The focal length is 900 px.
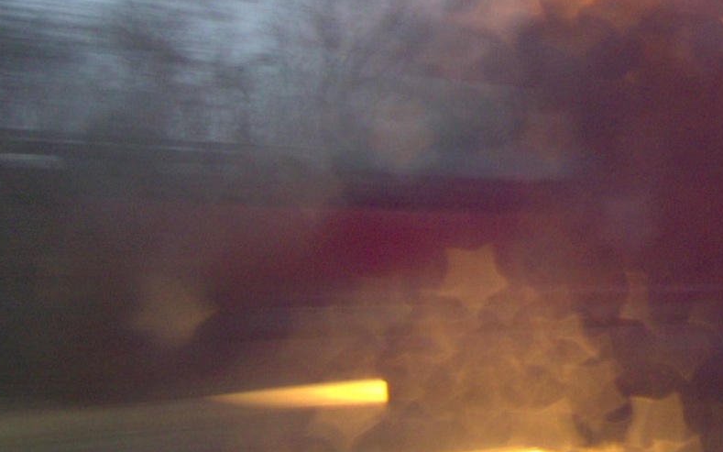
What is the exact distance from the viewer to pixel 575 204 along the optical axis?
3623 millimetres

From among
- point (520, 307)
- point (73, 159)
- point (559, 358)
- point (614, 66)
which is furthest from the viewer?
point (73, 159)

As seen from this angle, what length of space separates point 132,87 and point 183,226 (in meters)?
1.93

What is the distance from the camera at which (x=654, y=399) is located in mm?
3353

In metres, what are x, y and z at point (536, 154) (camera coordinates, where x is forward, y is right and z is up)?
(4.14, 0.82, 0.32)

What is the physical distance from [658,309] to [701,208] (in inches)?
17.1

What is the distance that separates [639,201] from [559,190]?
0.46 metres

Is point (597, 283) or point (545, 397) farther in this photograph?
point (545, 397)

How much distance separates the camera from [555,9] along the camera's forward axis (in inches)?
196

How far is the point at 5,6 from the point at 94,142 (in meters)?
3.62

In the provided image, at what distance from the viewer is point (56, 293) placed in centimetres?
1103

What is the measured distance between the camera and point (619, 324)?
133 inches

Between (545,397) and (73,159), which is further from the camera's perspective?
(73,159)

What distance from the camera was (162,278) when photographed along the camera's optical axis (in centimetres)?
1232

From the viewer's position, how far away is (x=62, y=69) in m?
11.9

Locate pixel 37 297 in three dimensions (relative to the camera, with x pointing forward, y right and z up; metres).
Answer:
(11.25, -3.67, -0.81)

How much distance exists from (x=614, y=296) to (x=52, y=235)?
9203mm

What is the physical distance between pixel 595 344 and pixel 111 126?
861cm

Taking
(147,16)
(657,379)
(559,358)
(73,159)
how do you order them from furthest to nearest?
(147,16), (73,159), (559,358), (657,379)

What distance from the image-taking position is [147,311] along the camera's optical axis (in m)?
11.2

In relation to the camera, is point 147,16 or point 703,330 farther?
point 147,16

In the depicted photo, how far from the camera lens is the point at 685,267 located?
347 cm

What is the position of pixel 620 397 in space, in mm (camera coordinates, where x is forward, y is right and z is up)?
(3450, 1027, -653)
